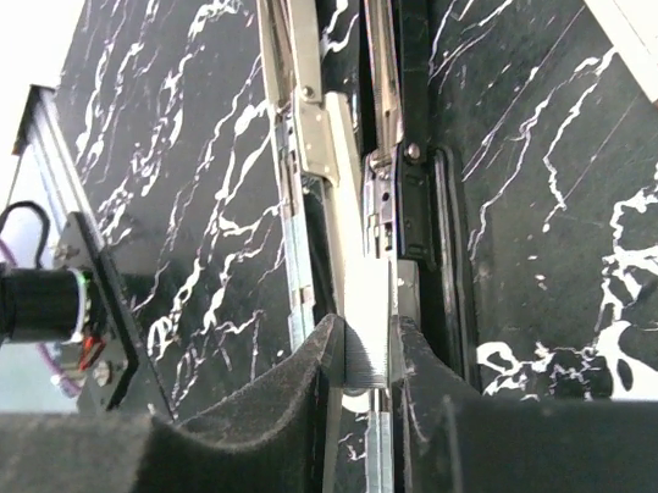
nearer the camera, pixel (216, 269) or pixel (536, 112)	pixel (536, 112)
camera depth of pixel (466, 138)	8.3 in
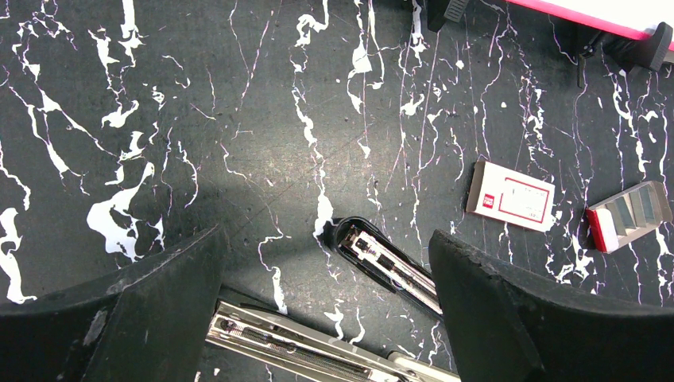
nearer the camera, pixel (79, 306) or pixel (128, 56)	pixel (79, 306)
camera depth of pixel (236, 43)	8.6 in
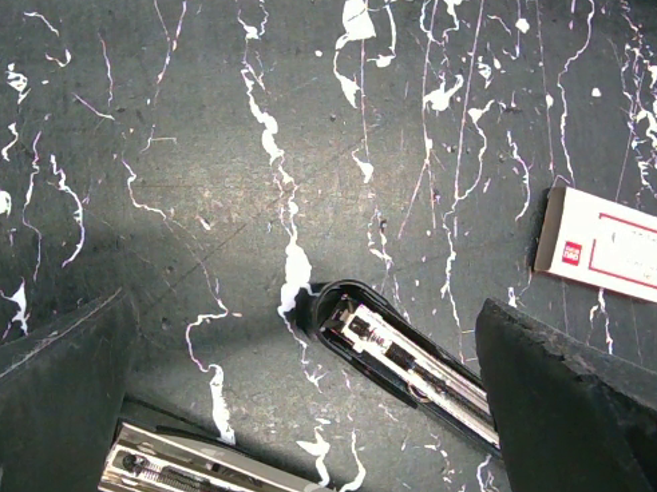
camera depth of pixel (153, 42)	8.5 in
